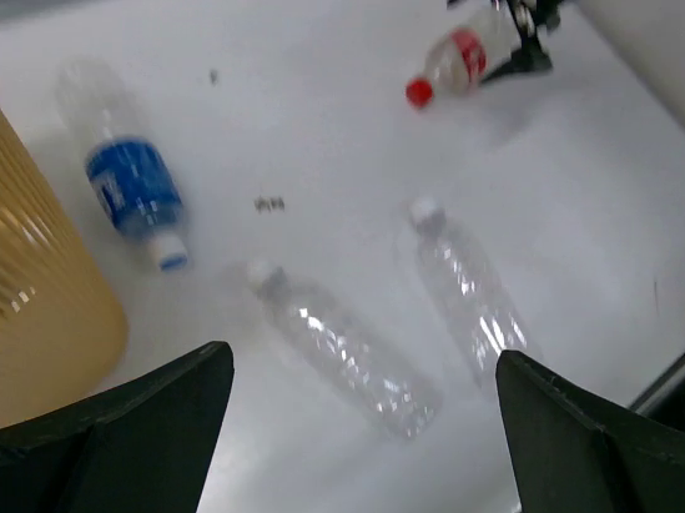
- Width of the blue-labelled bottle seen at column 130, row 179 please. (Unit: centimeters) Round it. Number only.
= 6
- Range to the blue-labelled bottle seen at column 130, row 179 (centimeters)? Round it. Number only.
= 42
